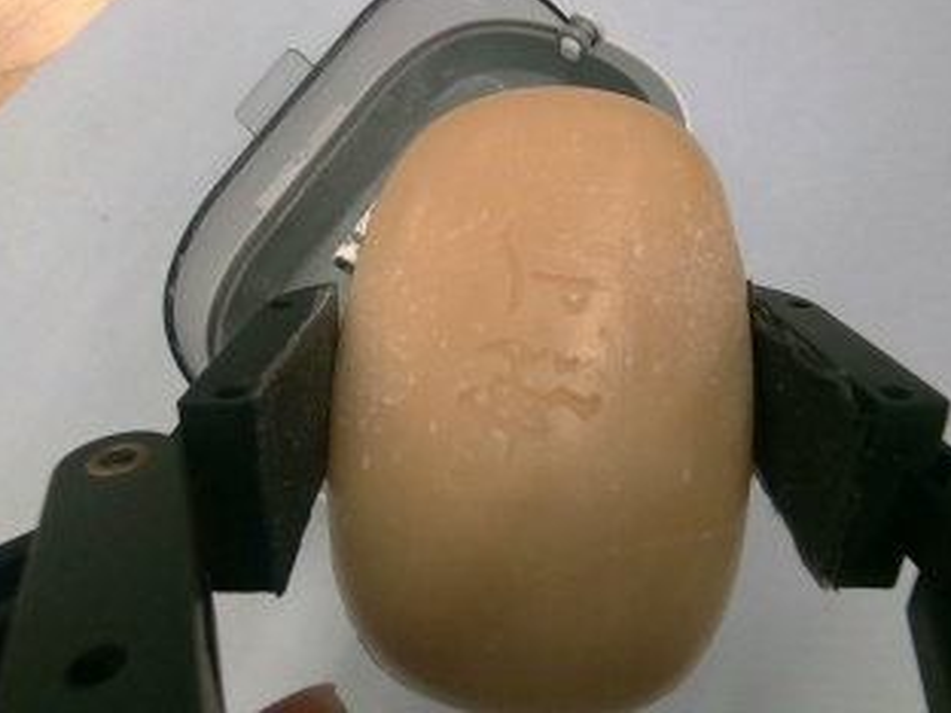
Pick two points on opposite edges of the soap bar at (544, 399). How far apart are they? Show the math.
Real size ≈ 5.7 cm
Opposite edges: (333, 399), (751, 399)
Size in the image = 751 - 333 = 418 px
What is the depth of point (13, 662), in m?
0.048
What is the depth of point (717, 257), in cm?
9.1
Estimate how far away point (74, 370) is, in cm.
19.4
